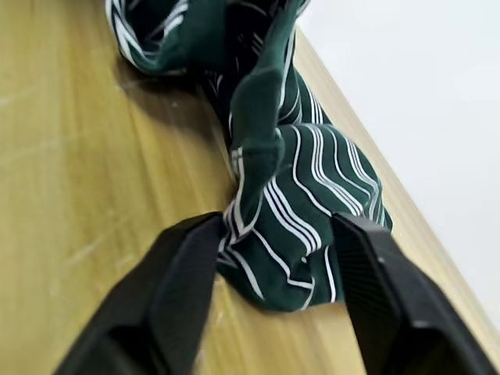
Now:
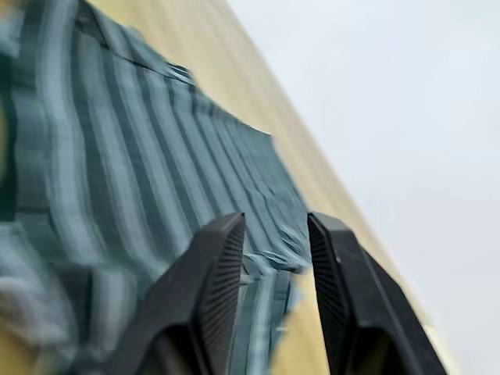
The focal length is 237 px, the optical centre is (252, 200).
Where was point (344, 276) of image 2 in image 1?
on the gripper
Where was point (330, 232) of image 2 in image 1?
on the gripper
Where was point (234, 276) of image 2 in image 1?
on the gripper
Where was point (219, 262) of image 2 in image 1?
on the gripper
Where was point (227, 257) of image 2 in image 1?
on the gripper
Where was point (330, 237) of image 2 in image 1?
on the gripper
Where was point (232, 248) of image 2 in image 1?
on the gripper
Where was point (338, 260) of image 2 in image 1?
on the gripper
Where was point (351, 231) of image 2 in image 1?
on the gripper
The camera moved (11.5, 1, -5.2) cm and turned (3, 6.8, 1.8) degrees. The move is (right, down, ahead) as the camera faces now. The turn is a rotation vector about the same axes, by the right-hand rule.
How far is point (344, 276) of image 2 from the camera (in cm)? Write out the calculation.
Match in image 1: it moves with the camera, so can't triangulate
Depth ≈ 6.2 cm
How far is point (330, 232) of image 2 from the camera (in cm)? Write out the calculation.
Match in image 1: it moves with the camera, so can't triangulate
Depth ≈ 7.3 cm
